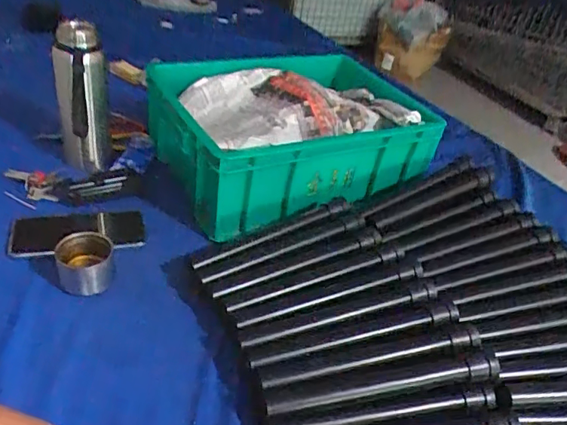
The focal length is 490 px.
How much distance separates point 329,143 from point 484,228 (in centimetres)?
26.6

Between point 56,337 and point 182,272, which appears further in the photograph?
point 182,272

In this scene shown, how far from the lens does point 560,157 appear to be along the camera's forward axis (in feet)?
7.886

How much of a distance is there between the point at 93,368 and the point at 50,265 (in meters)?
0.139

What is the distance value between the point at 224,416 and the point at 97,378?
14.2 centimetres

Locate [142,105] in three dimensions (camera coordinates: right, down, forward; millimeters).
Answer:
(-246, -185, 852)

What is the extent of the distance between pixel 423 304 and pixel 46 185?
524 mm

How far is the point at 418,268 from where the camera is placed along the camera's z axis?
615 millimetres

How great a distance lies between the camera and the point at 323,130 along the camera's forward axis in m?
0.719

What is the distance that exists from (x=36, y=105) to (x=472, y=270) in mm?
658

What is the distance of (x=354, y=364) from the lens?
1.622 feet

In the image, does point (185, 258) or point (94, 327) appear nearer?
point (94, 327)

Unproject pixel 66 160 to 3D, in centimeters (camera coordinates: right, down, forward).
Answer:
(-32.8, -7.9, 74.3)

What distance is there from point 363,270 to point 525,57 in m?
2.189

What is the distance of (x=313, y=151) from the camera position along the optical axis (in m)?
0.645

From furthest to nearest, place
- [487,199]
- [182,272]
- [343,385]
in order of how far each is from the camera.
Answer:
[487,199] > [182,272] > [343,385]

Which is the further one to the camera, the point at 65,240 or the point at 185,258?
the point at 185,258

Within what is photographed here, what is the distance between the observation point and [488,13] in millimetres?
2022

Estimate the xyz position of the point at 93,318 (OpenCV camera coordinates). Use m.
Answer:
(-0.213, 0.118, 0.548)

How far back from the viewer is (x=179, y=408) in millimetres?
489

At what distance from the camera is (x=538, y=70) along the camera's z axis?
8.076ft

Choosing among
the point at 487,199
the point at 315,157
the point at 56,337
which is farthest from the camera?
the point at 487,199

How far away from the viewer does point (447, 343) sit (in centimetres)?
52.4
